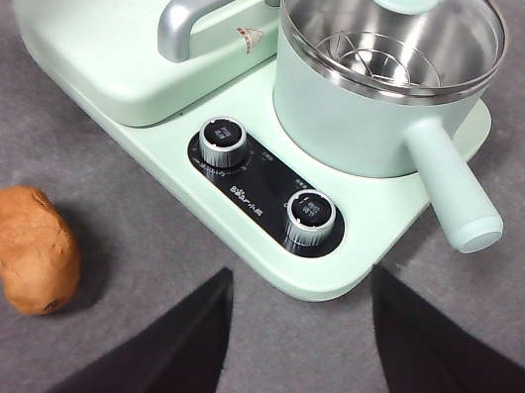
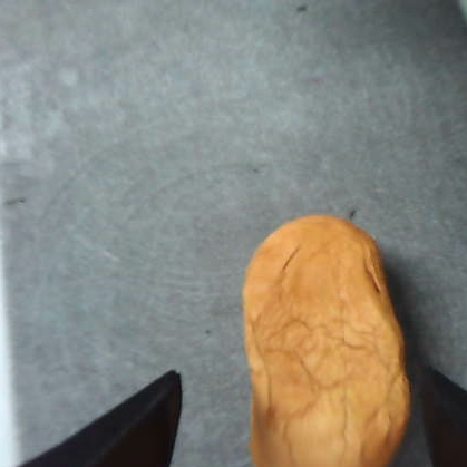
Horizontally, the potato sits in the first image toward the left.
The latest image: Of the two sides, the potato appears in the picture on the right.
